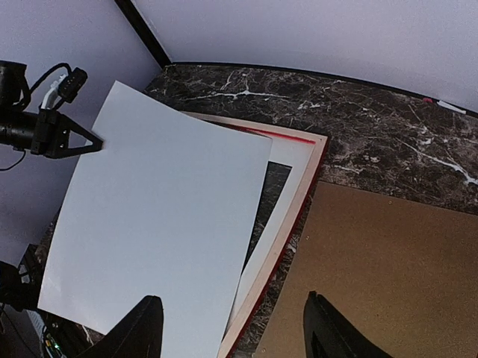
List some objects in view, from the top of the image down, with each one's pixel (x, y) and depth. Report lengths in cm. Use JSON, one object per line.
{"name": "wooden frame", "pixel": [308, 148], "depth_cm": 40.5}
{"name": "brown board", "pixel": [404, 273], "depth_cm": 26.8}

